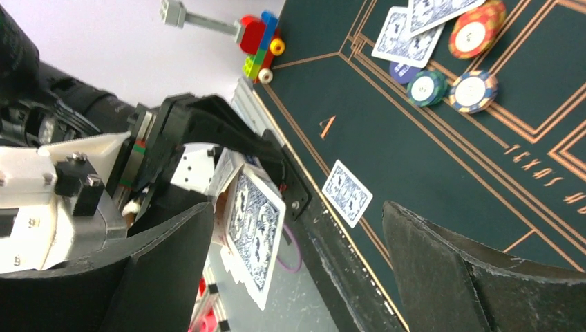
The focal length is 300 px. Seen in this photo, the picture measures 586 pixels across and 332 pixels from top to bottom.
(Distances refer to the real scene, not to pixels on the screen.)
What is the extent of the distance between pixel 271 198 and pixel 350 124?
0.307m

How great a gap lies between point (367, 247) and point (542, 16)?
314mm

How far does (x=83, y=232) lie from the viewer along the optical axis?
122mm

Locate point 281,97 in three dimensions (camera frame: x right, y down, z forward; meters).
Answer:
(-0.034, -0.146, 0.600)

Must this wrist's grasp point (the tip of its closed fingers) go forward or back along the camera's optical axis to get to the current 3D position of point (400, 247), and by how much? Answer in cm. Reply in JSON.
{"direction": "back", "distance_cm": 2.6}

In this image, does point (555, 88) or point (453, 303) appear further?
point (555, 88)

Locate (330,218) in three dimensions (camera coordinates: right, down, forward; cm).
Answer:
(5.2, 7.7, 48.4)

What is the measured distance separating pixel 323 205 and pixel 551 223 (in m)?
0.299

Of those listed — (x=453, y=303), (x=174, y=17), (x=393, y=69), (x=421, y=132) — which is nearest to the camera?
(x=453, y=303)

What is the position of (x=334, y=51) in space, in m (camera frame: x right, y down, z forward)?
(0.057, -0.189, 0.477)

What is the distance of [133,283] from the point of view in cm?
7.6

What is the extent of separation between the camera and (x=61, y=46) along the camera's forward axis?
1.781 feet

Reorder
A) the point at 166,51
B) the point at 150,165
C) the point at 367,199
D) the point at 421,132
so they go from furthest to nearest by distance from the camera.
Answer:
the point at 166,51 → the point at 367,199 → the point at 421,132 → the point at 150,165

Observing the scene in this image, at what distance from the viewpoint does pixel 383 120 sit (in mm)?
400

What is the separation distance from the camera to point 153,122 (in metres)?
0.173

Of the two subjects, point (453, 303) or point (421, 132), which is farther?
point (421, 132)

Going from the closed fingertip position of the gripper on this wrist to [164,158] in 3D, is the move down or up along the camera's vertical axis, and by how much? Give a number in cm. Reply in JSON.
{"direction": "up", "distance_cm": 3.4}

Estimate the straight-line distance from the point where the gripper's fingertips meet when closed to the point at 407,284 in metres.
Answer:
0.058

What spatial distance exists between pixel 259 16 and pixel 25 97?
1.841 ft

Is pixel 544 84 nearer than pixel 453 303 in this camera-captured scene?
No

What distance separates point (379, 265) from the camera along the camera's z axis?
406 mm

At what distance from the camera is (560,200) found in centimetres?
25.3

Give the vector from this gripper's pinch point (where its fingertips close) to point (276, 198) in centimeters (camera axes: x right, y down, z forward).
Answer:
(-1.0, -1.0, 1.7)

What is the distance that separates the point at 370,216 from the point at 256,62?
382 mm

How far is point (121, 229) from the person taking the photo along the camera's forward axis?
134 millimetres

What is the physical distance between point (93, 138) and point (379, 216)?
1.114 ft

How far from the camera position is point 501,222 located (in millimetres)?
288
